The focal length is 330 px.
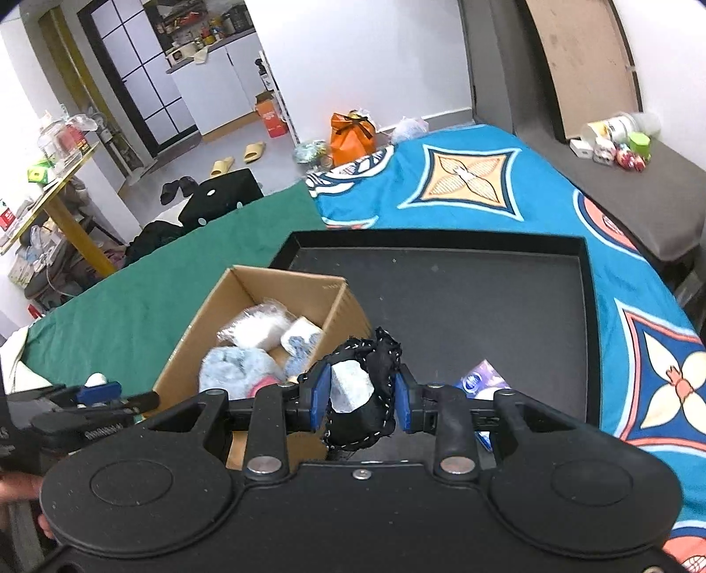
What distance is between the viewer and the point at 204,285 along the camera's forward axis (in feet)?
1.682

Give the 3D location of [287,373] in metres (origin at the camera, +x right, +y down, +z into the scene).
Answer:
(-0.076, 0.084, 0.320)

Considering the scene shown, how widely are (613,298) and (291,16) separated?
4.727ft

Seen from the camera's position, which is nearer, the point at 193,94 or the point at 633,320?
the point at 633,320

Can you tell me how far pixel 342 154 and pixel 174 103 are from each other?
7.463 ft

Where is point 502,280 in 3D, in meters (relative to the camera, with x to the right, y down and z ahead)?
(0.164, -0.012, 0.361)

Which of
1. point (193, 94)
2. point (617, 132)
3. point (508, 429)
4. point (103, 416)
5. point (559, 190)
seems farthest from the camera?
point (193, 94)

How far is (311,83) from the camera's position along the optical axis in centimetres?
122.4

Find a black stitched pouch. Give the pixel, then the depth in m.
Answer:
(375, 397), 0.135 m

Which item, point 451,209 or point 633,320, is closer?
point 633,320

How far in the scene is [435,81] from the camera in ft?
4.375

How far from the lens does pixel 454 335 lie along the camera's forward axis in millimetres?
340

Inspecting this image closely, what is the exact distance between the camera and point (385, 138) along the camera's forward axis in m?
1.388

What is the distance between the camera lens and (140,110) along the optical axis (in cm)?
225.1

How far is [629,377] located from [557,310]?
0.114 metres

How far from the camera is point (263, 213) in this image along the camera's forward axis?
589mm

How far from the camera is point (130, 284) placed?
0.584 m

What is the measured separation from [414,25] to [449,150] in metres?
1.075
